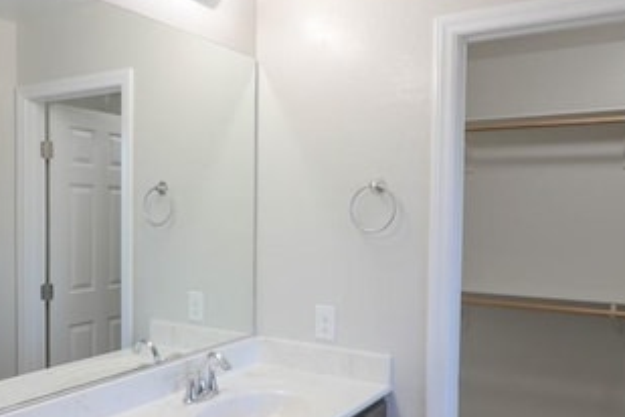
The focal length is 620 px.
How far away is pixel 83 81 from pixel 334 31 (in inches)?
35.1

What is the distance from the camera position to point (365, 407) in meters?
1.93

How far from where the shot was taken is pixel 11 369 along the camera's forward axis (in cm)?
154

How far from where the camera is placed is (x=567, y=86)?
3492 millimetres

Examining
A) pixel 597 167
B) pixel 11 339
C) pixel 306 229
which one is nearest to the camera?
pixel 11 339

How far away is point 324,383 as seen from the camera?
211 centimetres

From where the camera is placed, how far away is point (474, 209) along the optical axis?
3802 millimetres

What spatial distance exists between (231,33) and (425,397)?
1.44 metres

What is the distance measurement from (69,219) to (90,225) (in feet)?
0.26

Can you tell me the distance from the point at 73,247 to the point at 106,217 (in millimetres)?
147

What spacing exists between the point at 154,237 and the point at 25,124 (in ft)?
1.98

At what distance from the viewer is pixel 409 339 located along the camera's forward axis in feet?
6.79

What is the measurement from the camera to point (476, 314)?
383 centimetres

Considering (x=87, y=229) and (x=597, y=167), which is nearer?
(x=87, y=229)

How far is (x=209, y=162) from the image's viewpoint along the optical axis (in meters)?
2.28

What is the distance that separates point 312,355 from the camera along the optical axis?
223 centimetres

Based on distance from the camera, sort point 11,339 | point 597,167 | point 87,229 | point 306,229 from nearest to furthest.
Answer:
point 11,339
point 87,229
point 306,229
point 597,167

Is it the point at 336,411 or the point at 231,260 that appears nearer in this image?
the point at 336,411

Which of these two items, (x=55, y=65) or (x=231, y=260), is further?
(x=231, y=260)

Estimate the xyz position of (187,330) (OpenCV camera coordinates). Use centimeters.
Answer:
(-45, 44, 213)

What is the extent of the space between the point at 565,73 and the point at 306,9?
6.10 feet

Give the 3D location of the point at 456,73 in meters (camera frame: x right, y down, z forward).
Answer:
(0.45, -0.42, 2.02)

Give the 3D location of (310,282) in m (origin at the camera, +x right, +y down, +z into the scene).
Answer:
(-0.01, 0.27, 2.25)
